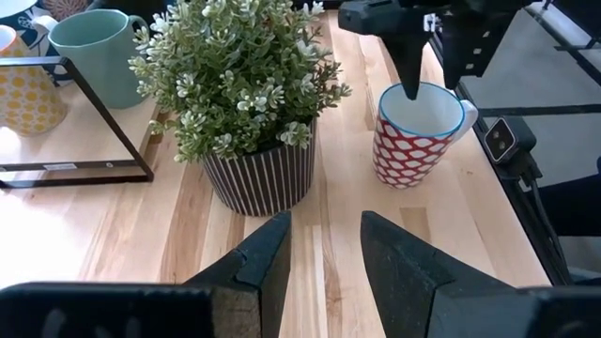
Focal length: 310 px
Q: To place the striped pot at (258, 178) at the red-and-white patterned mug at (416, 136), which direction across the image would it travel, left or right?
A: right
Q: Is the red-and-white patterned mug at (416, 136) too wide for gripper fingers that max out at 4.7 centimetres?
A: yes
